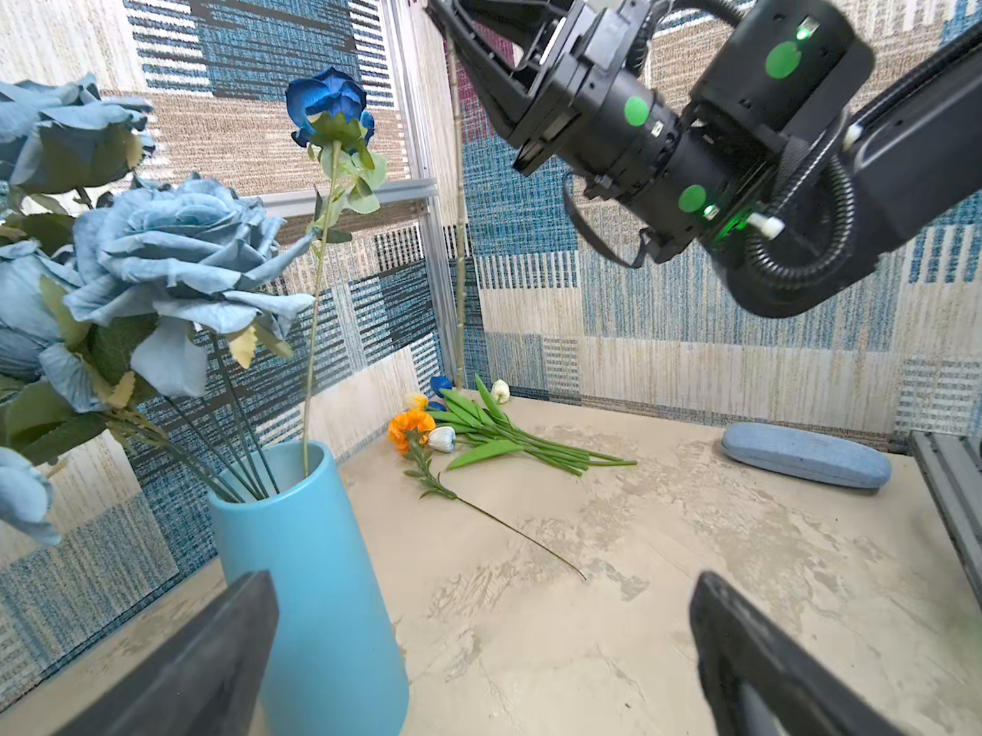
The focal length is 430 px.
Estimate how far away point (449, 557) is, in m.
0.479
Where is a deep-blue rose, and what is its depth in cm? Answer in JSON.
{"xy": [329, 93], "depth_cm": 35.3}
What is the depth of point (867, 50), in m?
0.219
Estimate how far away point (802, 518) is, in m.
0.451
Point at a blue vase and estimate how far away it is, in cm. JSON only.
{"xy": [333, 694], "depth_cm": 27.7}
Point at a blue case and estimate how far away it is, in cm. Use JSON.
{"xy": [832, 460], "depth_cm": 48.0}
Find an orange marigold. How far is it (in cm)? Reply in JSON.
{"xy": [414, 420], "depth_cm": 68.8}
